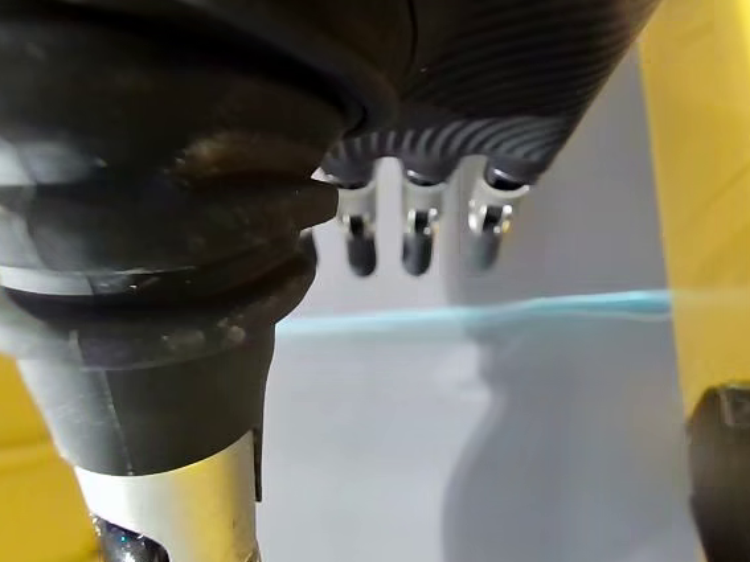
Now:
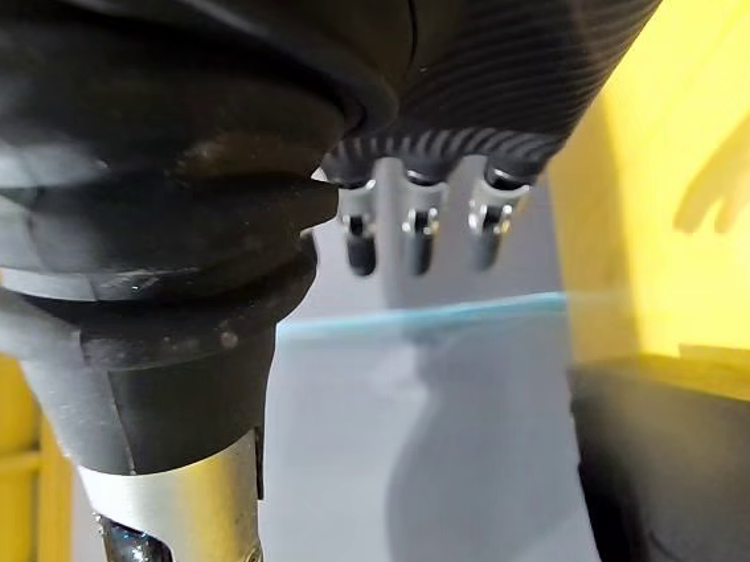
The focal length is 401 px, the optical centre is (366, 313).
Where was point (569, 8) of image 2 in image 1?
on the gripper
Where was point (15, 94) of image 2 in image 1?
on the gripper
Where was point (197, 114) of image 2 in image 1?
on the gripper
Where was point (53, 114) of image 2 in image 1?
on the gripper
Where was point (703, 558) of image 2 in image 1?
out of view
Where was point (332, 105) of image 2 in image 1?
on the gripper
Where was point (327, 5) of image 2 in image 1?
on the gripper
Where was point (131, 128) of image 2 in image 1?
on the gripper
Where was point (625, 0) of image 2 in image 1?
on the gripper
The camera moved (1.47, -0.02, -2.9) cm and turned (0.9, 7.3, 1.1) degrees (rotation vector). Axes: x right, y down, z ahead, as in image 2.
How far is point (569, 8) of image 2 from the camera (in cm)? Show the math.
Same point in image 1: it moves with the camera, so can't triangulate
Estimated depth ≈ 6.4 cm
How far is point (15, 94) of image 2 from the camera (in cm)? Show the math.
Same point in image 1: it moves with the camera, so can't triangulate
Estimated depth ≈ 3.9 cm
